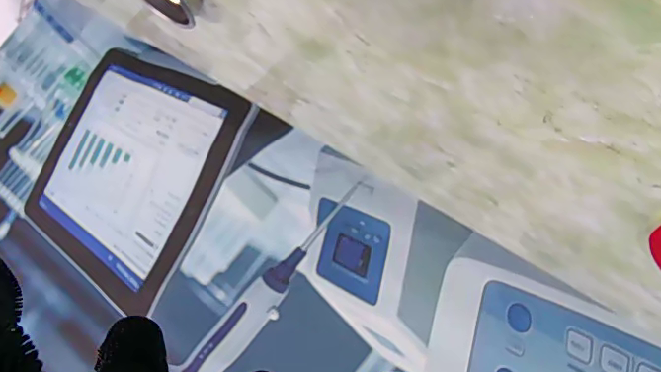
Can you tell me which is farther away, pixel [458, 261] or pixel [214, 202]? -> Pixel [214, 202].
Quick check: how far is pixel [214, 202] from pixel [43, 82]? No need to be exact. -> Around 50 cm.
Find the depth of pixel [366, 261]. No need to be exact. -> Around 65 cm.
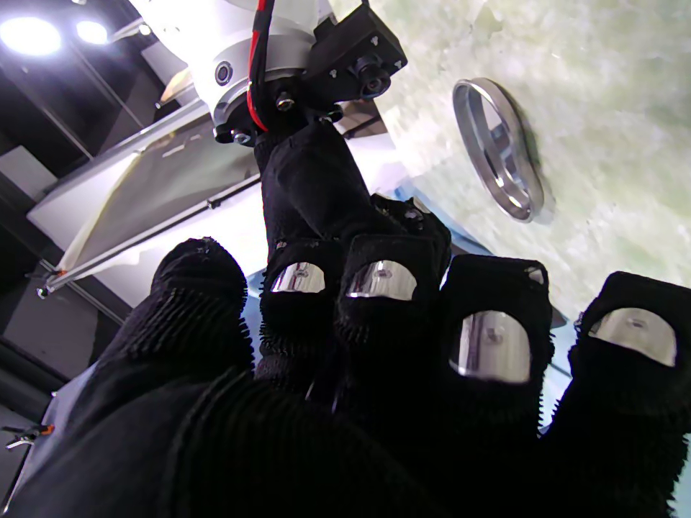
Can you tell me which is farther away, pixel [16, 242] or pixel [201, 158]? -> Pixel [16, 242].
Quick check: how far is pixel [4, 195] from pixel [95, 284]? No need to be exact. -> Around 89 cm.
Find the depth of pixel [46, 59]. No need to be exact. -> Around 389 cm.
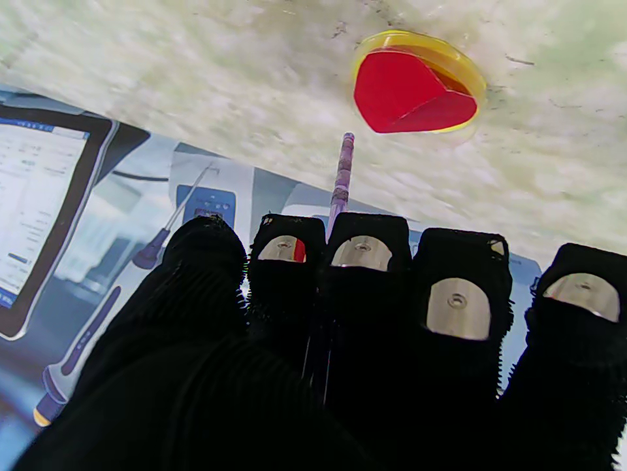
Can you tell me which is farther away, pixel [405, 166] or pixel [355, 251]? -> Pixel [405, 166].
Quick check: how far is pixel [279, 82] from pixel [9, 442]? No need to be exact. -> Around 56 cm.
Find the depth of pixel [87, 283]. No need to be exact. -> Around 55 cm.
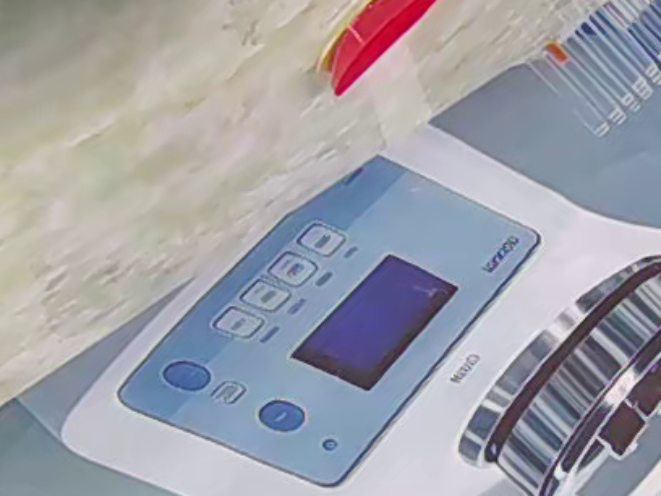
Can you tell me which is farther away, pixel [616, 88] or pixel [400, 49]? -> Pixel [616, 88].
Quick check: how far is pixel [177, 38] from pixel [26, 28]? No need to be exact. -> Around 7 cm.
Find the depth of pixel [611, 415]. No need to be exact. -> Around 72 cm.
